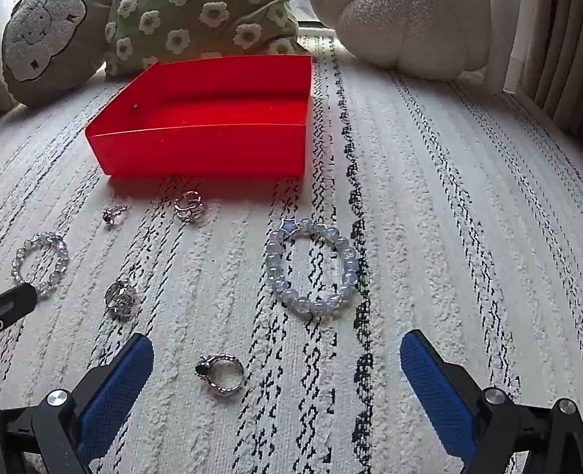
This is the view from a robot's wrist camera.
Question: Camera-to-point 422,129 range? A rough figure will do.
Answer: 31 cm

Question: What's the distance to point 36,102 from the camera position? A rough figure will do.
Answer: 44 cm

Question: Tell me the distance between point 107,359 and point 351,459. A rough figure will do.
Answer: 16 cm

Question: which one closer to camera, point 513,364 or point 351,459?
Answer: point 351,459

Question: From the camera, how far is point 360,363? A rough figure will do.
Answer: 16 cm

Question: i need the depth for point 166,328
A rough figure will do.
Answer: 17 cm

Question: How far apart, point to point, are point 360,363 and point 422,129? A rough figure will do.
Answer: 27 cm

Question: What depth would a depth sensor at the camera report for point 107,359? A rough figure will do.
Answer: 16 cm

